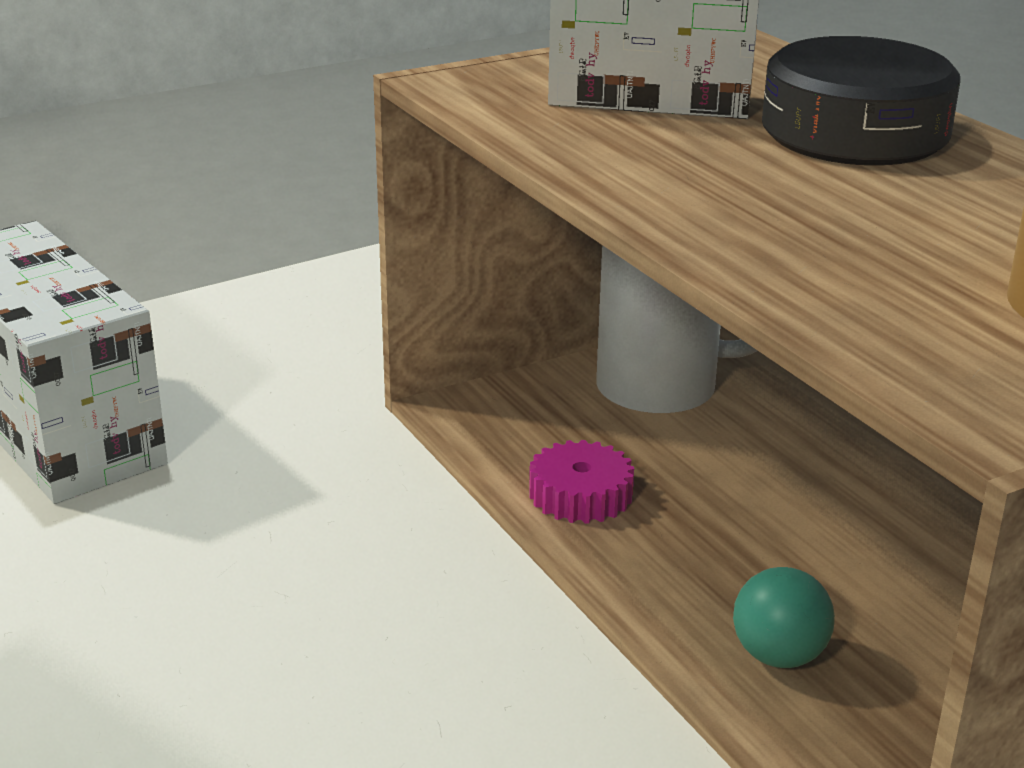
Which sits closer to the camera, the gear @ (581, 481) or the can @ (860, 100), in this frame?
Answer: the can
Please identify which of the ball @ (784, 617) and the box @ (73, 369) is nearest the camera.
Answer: the ball
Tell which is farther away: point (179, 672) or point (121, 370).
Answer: point (121, 370)
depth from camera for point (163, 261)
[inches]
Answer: 122.3 in
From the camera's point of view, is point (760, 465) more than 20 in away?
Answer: yes
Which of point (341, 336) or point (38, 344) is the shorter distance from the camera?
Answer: point (38, 344)
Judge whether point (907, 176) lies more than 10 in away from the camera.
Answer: yes
